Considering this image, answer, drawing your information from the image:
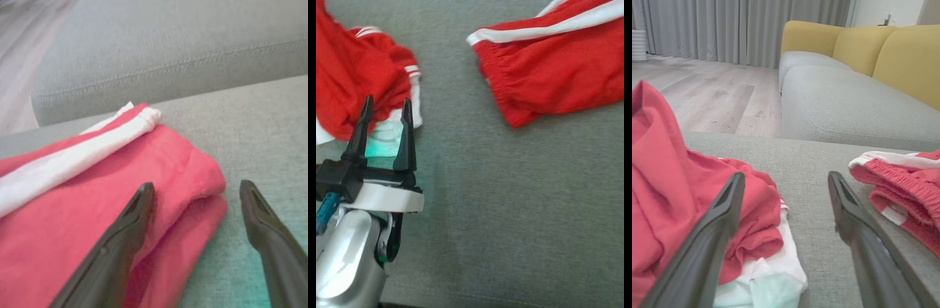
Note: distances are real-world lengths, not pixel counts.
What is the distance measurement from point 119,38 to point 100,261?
360 mm

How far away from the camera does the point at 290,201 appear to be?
0.101m

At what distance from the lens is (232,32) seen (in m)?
0.292

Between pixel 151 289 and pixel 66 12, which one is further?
pixel 66 12

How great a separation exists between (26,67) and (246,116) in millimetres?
1550

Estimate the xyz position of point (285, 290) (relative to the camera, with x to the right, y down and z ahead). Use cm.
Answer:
(3.7, 3.9, 5.1)

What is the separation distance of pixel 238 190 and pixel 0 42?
234.5cm

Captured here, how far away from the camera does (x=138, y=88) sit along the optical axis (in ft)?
1.090

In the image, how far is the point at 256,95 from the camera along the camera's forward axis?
0.170 meters

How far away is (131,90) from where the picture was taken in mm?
335

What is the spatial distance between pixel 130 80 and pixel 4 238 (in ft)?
0.845

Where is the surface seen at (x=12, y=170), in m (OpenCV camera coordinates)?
(-0.090, 0.011, 0.153)

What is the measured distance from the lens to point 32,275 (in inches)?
4.38

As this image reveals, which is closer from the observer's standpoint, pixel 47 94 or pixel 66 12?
pixel 47 94

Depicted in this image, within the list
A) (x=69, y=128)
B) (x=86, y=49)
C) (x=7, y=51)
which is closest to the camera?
(x=69, y=128)

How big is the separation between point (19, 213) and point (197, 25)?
0.320 meters

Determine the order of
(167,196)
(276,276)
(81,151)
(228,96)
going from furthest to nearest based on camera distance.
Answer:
(228,96) > (81,151) > (167,196) > (276,276)

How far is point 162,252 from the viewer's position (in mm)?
95

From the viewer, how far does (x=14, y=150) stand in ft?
0.736

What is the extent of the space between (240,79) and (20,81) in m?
1.343

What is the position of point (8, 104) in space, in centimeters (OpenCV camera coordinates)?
(-70.5, -24.1, 118.6)

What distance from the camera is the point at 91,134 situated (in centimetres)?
16.9

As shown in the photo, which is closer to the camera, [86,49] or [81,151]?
[81,151]
